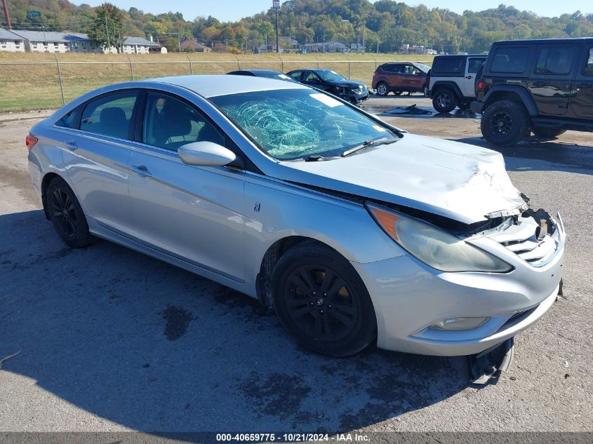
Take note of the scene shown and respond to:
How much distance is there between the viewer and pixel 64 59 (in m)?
36.6

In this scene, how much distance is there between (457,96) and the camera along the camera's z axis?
1730cm

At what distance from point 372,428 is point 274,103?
2.51 meters

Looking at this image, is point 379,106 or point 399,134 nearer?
point 399,134

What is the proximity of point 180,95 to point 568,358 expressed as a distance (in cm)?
324

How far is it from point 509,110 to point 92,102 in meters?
8.56

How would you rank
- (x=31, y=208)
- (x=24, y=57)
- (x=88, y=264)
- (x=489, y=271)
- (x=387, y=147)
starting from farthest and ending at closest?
1. (x=24, y=57)
2. (x=31, y=208)
3. (x=88, y=264)
4. (x=387, y=147)
5. (x=489, y=271)

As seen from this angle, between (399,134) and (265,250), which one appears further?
(399,134)

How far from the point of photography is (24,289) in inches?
164

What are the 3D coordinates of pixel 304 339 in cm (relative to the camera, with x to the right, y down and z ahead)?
(5, 75, 315)

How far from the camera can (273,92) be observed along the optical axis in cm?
412

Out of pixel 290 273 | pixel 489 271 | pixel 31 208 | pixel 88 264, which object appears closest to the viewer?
pixel 489 271

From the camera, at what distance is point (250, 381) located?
2.92 metres

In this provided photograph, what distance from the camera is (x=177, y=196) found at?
12.0ft

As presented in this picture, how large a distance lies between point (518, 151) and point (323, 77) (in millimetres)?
11881

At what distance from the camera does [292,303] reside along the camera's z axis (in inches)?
124

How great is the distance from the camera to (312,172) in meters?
3.04

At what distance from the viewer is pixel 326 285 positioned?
2959mm

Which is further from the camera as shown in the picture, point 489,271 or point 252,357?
point 252,357

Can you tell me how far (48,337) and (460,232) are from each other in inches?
111

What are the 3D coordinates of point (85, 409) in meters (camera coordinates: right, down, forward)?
(-1.16, 1.03, 2.73)

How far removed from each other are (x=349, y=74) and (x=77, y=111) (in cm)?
2696

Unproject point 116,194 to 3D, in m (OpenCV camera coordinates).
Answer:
(-1.51, -0.23, 4.18)
